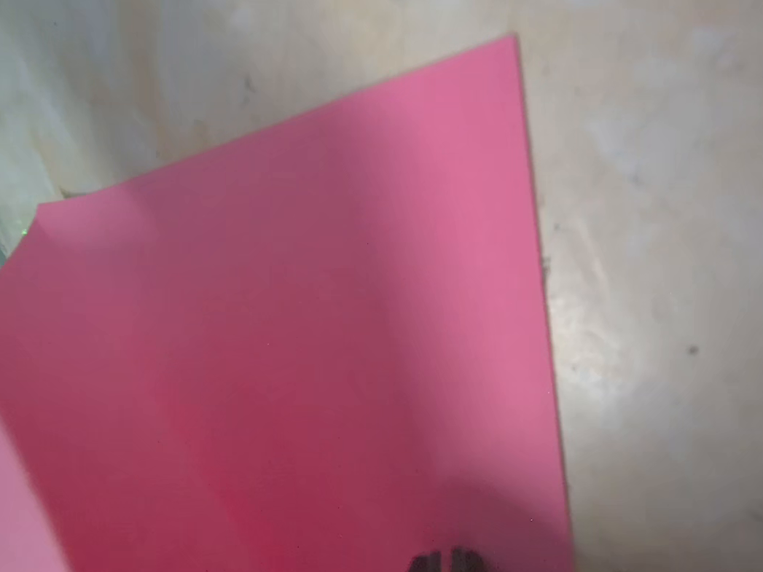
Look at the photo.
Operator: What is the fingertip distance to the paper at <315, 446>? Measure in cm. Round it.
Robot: 4 centimeters.
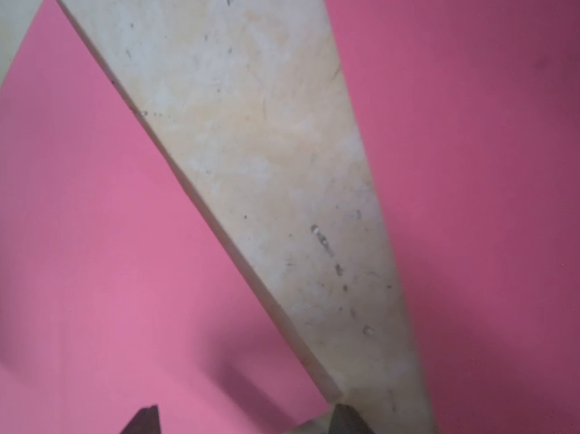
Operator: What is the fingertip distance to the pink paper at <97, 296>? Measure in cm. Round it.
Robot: 8 centimeters.
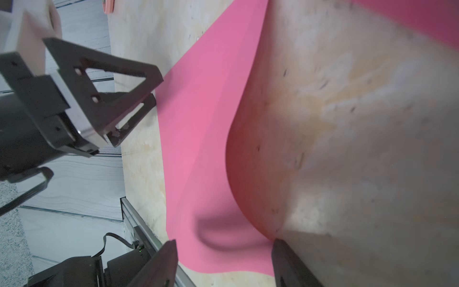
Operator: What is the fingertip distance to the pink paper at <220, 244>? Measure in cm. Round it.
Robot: 4 centimeters.
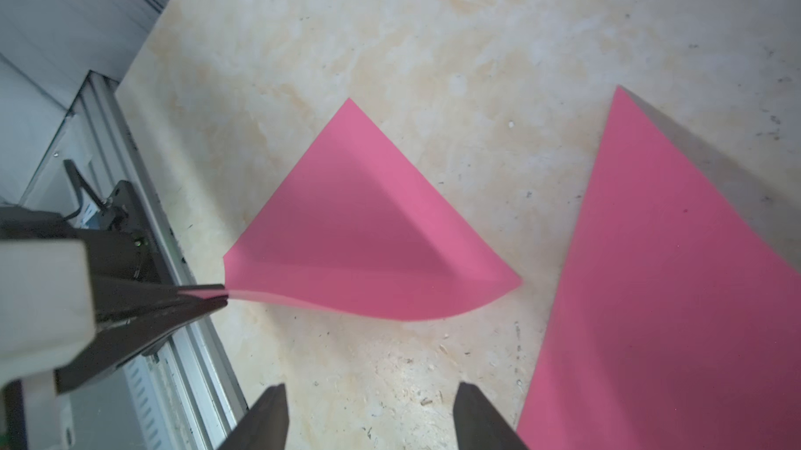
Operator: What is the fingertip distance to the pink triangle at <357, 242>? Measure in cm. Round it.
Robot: 14 centimeters.
